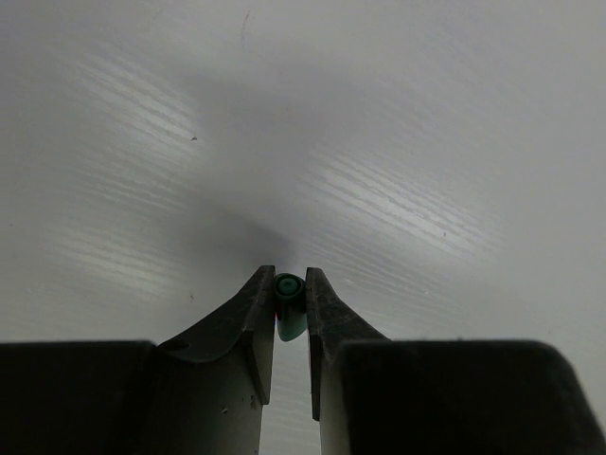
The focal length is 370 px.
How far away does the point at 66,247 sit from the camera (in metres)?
0.15

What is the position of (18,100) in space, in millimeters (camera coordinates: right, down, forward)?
(-102, -47, 130)

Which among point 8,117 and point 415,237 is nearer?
point 8,117

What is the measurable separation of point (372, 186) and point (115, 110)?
106 mm

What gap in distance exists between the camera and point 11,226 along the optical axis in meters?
0.14

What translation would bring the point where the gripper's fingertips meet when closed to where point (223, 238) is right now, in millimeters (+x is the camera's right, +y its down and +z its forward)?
(-29, -14, 7)

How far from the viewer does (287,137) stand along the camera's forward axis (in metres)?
0.15

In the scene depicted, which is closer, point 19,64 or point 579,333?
point 19,64

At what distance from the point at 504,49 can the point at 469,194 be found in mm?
63

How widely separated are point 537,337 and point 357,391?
0.708 ft

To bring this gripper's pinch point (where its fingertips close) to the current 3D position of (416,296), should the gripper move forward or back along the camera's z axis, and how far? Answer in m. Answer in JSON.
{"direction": "forward", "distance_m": 0.032}

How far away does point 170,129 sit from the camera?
0.14 meters

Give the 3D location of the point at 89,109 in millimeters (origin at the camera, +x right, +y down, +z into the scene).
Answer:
(-79, -45, 135)

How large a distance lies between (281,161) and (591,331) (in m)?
0.20

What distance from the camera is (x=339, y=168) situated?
158 millimetres

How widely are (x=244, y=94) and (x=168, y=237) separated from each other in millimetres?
65

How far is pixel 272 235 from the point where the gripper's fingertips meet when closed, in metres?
0.02

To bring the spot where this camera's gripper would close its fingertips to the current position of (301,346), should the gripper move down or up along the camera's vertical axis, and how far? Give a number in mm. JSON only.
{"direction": "down", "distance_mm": 38}

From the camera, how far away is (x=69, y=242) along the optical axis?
0.478ft

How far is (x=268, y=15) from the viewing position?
0.14 m

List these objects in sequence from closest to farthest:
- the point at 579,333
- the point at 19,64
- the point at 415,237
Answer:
the point at 19,64
the point at 415,237
the point at 579,333

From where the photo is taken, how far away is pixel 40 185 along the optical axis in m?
0.14

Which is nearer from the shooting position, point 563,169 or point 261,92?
point 261,92

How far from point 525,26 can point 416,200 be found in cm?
8.6

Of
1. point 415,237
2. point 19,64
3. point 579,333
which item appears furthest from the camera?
point 579,333

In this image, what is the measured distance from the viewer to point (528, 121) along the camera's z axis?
6.61 inches

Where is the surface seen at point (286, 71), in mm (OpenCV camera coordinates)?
(-8, -63, 144)
